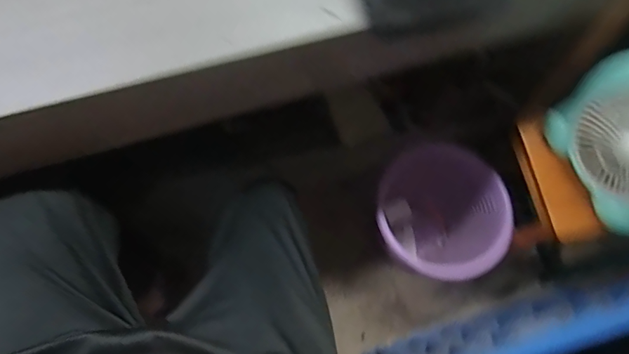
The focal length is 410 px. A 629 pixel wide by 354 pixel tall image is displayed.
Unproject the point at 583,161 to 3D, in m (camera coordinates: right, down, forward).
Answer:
(0.445, -0.025, 0.683)

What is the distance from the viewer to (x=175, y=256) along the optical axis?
1005 mm

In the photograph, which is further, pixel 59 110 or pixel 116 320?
pixel 116 320

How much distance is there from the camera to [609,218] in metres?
0.67

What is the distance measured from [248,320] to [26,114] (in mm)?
294

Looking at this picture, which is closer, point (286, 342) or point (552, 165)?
point (286, 342)

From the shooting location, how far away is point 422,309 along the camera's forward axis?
3.372ft

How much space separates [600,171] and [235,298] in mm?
600

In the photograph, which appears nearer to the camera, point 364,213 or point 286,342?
point 286,342

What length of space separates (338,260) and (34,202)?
2.294ft

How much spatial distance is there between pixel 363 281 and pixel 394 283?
79mm

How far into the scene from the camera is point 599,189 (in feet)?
2.20

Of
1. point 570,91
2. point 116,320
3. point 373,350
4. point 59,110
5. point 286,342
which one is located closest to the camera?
point 59,110

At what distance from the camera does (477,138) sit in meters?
0.94

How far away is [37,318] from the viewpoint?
0.44 metres

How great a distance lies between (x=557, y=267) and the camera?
3.389 ft

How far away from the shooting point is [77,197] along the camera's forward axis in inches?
18.62

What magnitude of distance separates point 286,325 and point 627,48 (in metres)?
0.62

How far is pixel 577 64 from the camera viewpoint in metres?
0.64

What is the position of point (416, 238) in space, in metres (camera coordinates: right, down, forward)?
(0.270, 0.162, 1.088)

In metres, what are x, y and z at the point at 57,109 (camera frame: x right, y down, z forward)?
(-0.241, -0.063, 0.388)

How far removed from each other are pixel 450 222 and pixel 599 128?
18.24 inches

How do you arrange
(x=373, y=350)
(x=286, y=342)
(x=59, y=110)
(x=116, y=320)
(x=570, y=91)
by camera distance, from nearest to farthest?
(x=59, y=110), (x=286, y=342), (x=116, y=320), (x=570, y=91), (x=373, y=350)
